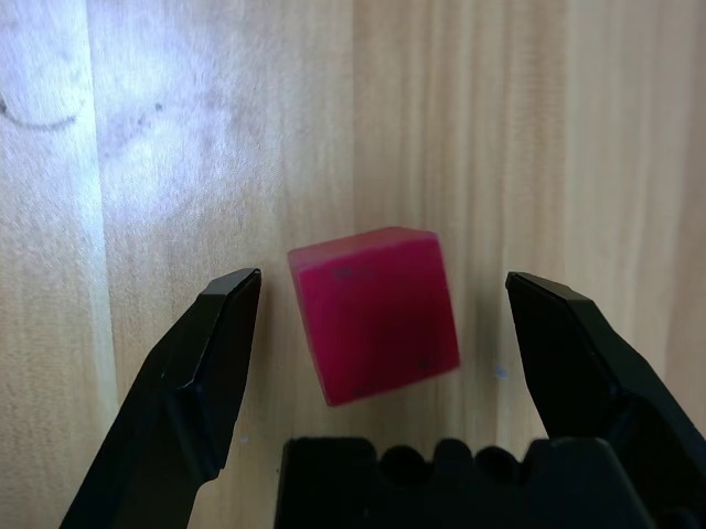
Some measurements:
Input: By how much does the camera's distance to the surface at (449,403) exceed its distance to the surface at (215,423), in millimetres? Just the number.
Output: 71
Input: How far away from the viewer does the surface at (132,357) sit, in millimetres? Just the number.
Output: 139
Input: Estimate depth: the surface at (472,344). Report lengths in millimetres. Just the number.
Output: 160
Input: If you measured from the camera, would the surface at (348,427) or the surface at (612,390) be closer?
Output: surface at (612,390)
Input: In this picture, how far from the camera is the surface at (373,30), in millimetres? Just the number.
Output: 146
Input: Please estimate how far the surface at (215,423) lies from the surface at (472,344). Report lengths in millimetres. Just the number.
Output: 102
